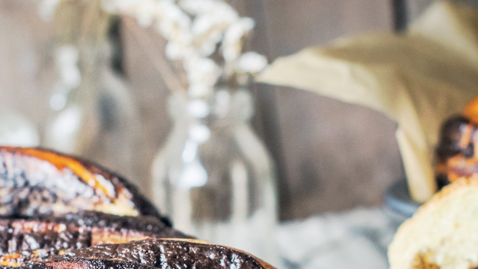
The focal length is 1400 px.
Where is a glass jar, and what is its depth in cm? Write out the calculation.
Location: (217, 172)
Endpoints: (194, 97), (244, 249)
Size in pixels = sqrt((244 - 194)^2 + (249 - 97)^2) = 160 px
True size: about 7.7 cm
Distance = focal length * true size / size in pixels = 1400 * 7.7 / 160 = 67.4 cm
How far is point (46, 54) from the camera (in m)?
0.802
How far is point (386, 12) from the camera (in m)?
0.811
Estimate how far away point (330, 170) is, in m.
0.830
